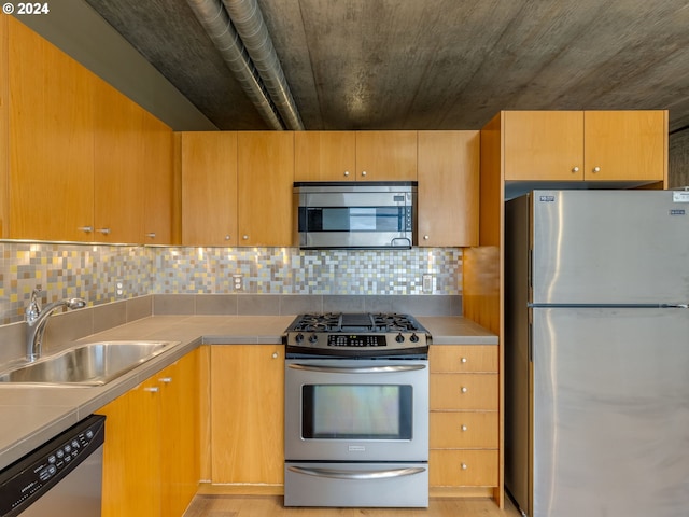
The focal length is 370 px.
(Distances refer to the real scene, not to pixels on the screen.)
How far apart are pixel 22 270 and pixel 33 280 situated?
0.08 m

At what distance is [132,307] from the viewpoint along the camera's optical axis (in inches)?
99.7

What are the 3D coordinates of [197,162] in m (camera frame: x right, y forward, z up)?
(-0.98, 2.49, 0.64)

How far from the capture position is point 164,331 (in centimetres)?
225

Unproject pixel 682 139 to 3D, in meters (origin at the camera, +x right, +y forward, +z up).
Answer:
(3.52, 3.91, 1.24)

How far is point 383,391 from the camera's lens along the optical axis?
2068 millimetres

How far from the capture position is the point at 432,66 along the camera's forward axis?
7.91 ft

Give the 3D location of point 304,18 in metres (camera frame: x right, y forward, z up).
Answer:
(-0.21, 1.95, 1.25)

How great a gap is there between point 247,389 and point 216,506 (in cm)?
68

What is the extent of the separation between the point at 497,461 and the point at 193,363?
70.6 inches

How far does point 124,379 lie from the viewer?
4.54 ft

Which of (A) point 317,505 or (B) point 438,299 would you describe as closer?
(A) point 317,505

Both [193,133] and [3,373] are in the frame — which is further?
[193,133]

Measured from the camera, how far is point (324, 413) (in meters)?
2.07

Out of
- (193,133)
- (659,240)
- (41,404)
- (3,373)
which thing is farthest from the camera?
(193,133)

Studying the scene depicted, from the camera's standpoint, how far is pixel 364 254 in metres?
2.80

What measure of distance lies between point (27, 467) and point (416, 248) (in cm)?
236

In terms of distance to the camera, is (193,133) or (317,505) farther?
(193,133)

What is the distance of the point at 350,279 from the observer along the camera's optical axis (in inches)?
110

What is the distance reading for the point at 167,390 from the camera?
1.72 metres

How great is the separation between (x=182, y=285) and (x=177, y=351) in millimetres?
1088

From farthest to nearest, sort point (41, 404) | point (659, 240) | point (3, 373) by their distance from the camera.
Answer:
point (659, 240), point (3, 373), point (41, 404)

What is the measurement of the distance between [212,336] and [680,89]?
3780 mm
